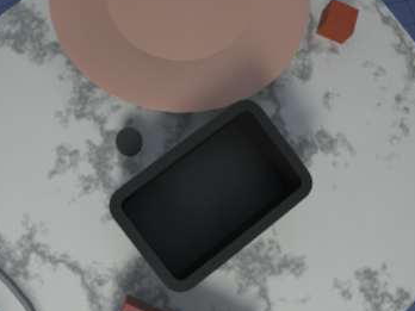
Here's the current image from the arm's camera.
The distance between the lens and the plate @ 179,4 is 0.340 m.
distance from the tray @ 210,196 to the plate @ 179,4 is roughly 0.140 m
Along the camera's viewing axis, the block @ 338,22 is 0.336 m out.
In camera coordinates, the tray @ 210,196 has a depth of 0.325 m.
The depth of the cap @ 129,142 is 0.314 m.
